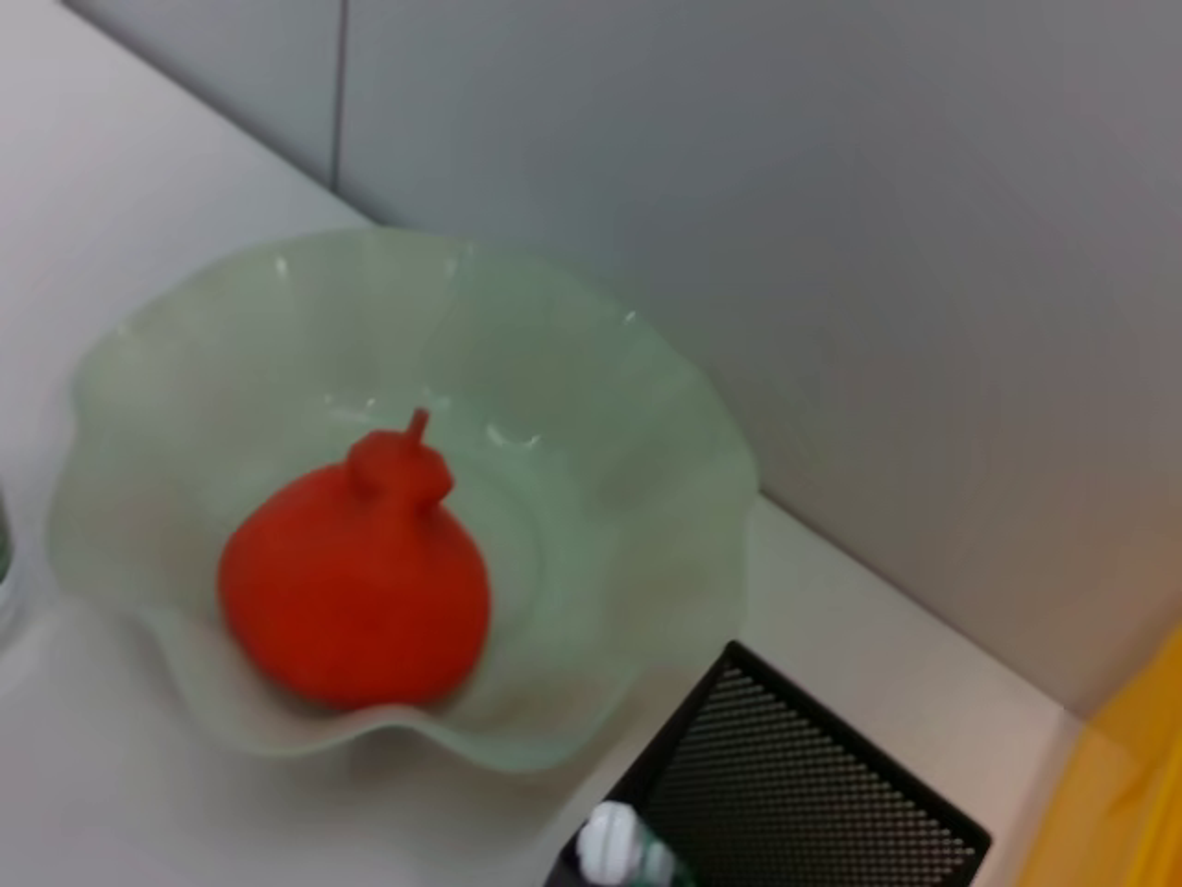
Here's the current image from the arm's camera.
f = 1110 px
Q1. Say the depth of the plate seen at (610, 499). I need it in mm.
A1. 419

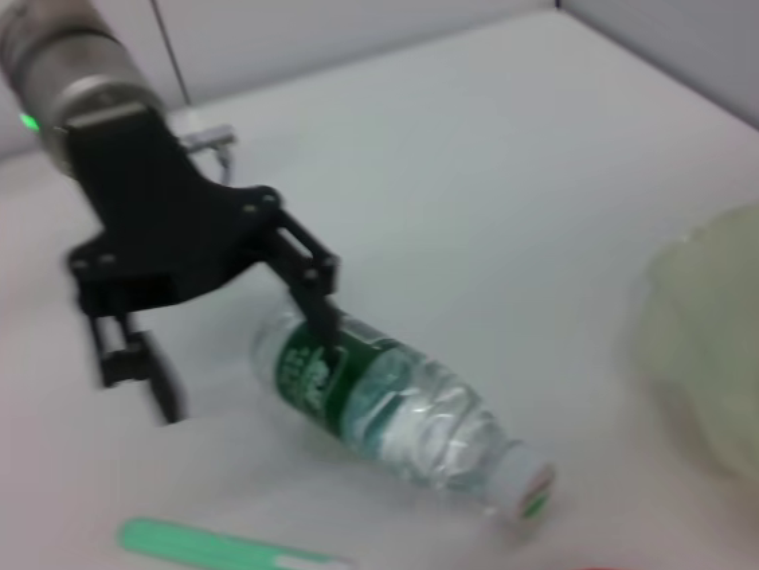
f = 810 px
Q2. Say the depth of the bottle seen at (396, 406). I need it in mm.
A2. 389

